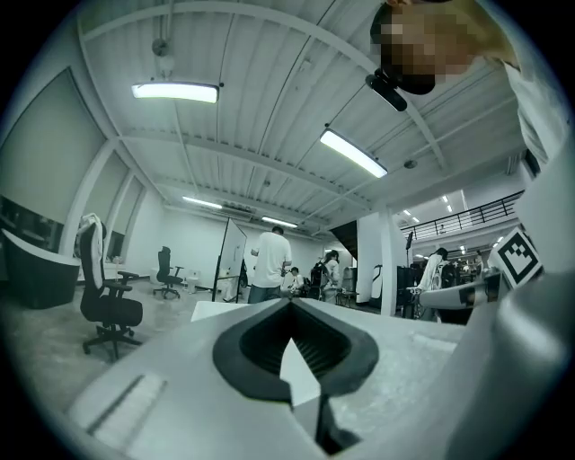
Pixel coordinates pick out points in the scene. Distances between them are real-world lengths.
The spot at pixel (251, 296) and the spot at pixel (313, 241) sit about 405 centimetres from each other.
In camera coordinates, the spot at pixel (251, 296) has a depth of 162 centimetres.
In terms of distance to the camera, between the spot at pixel (218, 233) and the spot at pixel (232, 243) the larger belongs to the spot at pixel (218, 233).
In this photo, of the spot at pixel (285, 192) and the spot at pixel (317, 172), the more distant one is the spot at pixel (285, 192).
